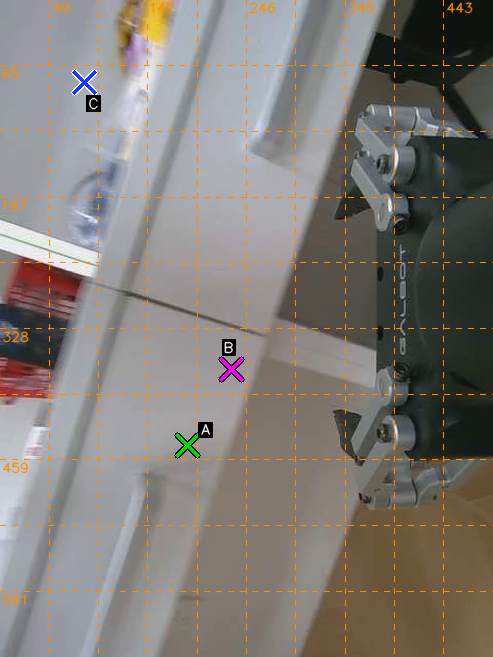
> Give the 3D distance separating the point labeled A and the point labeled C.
Approximately 0.698 meters
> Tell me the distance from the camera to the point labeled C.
Approximately 0.712 meters
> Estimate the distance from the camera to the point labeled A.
Approximately 0.347 meters
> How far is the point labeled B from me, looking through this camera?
Approximately 0.349 meters
